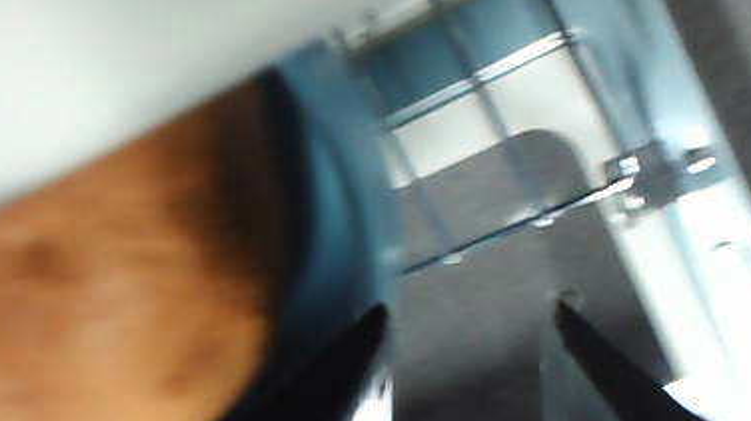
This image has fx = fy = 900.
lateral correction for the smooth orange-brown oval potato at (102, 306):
Left
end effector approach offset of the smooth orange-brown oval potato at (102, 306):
10 millimeters
